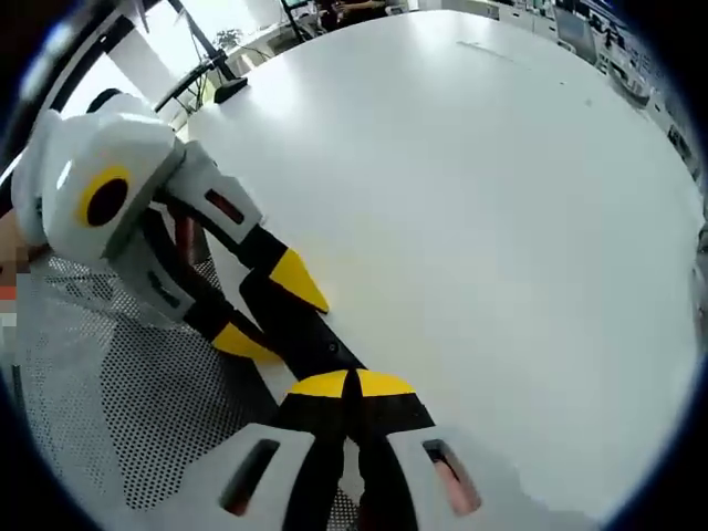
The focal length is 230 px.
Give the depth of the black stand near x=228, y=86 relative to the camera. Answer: 379 mm
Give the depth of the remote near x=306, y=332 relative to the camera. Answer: 143 mm
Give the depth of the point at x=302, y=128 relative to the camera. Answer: 244 mm
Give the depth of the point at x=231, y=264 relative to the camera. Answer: 193 mm
